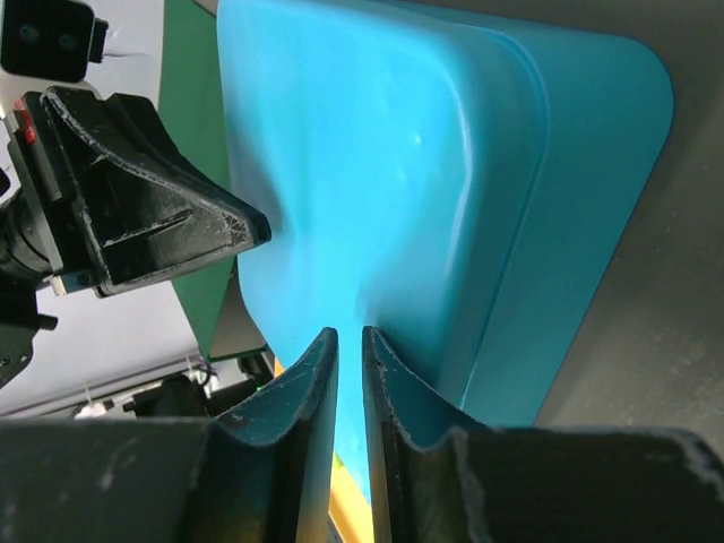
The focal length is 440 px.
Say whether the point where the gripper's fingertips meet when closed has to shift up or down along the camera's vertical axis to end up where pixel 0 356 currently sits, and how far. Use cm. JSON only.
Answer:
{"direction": "down", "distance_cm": 3.2}

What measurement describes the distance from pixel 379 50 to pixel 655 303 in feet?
0.353

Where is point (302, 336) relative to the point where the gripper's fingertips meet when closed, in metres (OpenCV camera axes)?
(-0.024, 0.008, 0.057)

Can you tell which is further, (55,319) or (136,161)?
(55,319)

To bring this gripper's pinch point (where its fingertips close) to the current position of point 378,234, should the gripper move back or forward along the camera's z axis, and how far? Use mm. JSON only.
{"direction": "back", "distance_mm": 23}

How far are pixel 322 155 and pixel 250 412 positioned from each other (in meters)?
0.091

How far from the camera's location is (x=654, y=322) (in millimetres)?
133

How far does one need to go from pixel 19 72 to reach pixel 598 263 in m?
0.281

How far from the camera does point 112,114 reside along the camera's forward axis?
229 mm

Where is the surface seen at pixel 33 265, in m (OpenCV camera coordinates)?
(-0.190, -0.006, 0.253)

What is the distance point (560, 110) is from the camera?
92mm

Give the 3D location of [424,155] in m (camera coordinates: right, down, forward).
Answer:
(0.014, -0.027, 0.098)

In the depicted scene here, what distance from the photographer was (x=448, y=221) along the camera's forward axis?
97 mm

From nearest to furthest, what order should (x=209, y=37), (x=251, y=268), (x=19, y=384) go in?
1. (x=251, y=268)
2. (x=209, y=37)
3. (x=19, y=384)

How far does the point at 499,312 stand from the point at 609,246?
1.79 inches

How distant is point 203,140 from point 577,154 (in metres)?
0.415

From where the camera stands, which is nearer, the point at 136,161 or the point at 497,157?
the point at 497,157

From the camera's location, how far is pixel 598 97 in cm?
9.8

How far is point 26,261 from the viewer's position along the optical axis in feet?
0.825

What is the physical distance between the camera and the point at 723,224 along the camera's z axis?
11.3cm

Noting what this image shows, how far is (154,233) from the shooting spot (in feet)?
0.700

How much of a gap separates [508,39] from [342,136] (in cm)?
5.2

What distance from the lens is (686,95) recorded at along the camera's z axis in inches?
4.42

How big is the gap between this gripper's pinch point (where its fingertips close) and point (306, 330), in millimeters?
55

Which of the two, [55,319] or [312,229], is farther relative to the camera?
[55,319]

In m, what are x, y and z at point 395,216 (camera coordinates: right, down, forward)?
(0.009, -0.015, 0.116)

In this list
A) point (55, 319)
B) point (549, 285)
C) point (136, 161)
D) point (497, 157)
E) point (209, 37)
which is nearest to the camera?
point (497, 157)
